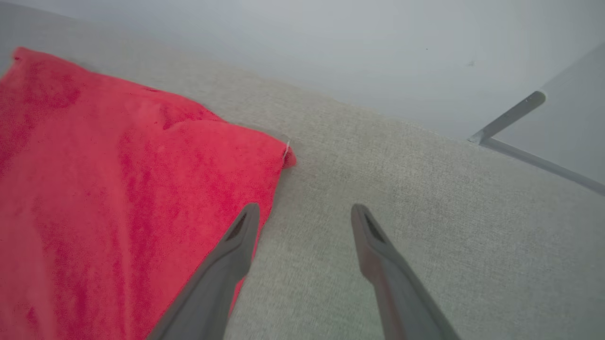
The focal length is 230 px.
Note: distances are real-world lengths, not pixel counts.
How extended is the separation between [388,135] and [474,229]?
108mm

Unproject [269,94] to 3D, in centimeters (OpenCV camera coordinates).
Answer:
(-3.4, -9.3, 23.5)

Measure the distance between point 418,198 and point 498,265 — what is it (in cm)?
8.1

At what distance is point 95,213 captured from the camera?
7.06 inches

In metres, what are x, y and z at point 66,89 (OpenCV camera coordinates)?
(-0.233, -0.096, 0.217)

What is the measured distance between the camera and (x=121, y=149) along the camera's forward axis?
20.1cm

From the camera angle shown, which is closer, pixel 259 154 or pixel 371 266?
pixel 371 266

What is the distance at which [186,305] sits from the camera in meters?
0.061

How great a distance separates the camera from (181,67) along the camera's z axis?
24.7 centimetres

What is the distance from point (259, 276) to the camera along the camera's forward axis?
0.178 m

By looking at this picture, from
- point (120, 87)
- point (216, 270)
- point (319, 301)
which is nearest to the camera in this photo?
point (216, 270)

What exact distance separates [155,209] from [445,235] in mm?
237

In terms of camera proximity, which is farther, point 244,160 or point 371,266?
point 244,160

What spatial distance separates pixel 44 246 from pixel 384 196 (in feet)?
0.863

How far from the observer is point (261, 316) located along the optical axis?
17.2 centimetres

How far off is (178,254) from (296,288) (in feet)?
0.306

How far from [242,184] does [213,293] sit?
135mm

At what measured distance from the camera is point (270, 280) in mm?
178

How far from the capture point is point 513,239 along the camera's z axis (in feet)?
0.620

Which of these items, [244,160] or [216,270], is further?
[244,160]

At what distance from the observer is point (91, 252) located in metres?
0.168

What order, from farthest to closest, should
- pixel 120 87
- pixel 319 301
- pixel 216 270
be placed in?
pixel 120 87, pixel 319 301, pixel 216 270

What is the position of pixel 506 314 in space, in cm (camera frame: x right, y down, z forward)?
(15.6, 9.8, 17.2)
